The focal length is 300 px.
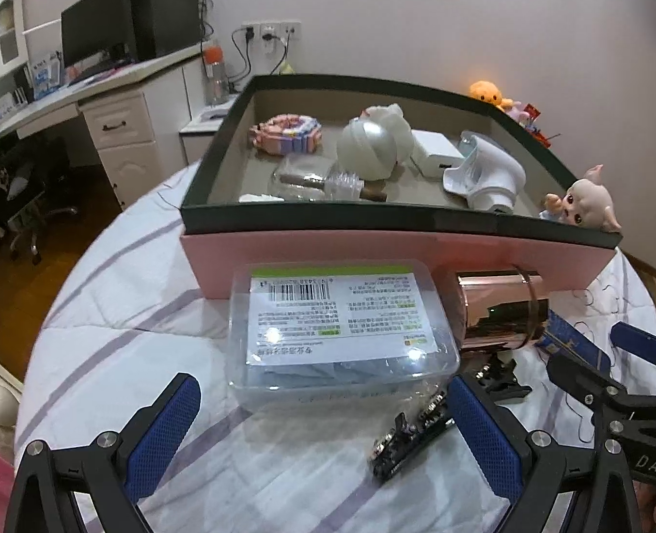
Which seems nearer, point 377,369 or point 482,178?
point 377,369

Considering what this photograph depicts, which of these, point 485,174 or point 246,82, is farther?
point 246,82

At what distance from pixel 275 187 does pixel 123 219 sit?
12.3 centimetres

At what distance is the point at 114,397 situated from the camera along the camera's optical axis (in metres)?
0.106

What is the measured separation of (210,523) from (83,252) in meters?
1.519

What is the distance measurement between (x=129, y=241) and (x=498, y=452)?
0.743ft

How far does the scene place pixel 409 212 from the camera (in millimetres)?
119

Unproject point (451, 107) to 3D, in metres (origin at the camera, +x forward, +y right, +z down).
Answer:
(0.291, 0.143, -0.187)

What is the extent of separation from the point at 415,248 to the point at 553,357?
103 millimetres

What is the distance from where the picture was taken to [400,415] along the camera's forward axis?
0.369ft

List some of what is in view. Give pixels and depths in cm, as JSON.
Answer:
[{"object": "rose-gold cylinder", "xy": [497, 309], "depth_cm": 11.4}, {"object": "label", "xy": [338, 329], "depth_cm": 11.0}, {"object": "black hair clip", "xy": [415, 435], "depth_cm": 10.5}]

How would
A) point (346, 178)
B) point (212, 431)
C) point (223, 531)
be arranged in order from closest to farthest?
point (223, 531) → point (212, 431) → point (346, 178)

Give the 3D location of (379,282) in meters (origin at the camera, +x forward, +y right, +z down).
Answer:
(0.125, 0.022, 0.007)

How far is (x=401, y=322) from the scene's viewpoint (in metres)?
0.113

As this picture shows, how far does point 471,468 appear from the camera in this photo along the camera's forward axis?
100 mm

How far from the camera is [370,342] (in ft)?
0.351

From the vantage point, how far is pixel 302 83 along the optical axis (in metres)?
0.269

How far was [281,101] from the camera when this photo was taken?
0.915 feet
